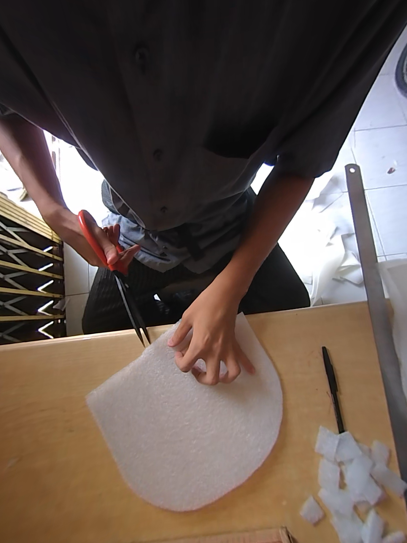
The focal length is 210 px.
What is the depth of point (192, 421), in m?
0.300
